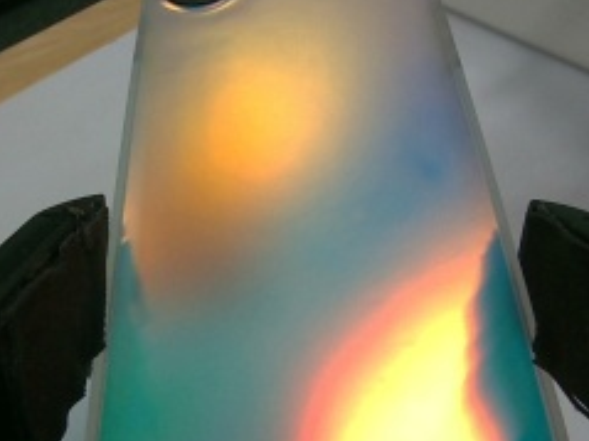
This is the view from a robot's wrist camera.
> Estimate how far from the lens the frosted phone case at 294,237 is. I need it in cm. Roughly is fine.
Close to 9 centimetres.
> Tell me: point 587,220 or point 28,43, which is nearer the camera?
Point 587,220 is in front.
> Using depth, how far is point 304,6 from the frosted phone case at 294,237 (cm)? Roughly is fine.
Just about 6 centimetres.
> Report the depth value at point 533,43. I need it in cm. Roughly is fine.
Looks like 35 centimetres.
